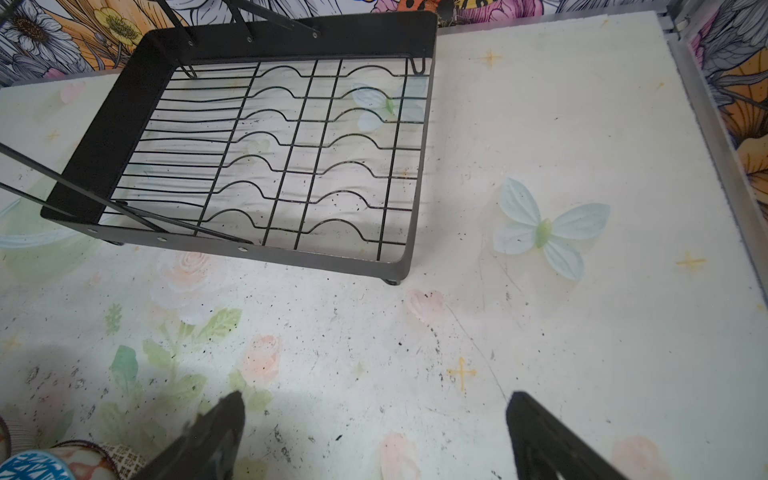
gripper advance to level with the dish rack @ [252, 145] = 30 cm
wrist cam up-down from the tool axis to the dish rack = up: 5 cm
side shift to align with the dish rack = left: 15 cm
